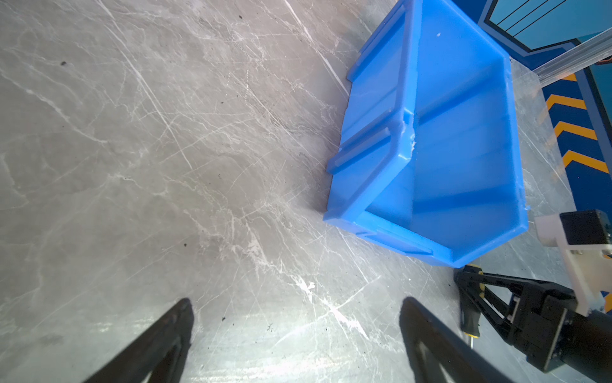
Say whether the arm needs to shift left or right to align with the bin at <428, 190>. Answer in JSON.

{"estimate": "right"}

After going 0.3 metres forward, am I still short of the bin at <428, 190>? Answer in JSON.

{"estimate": false}

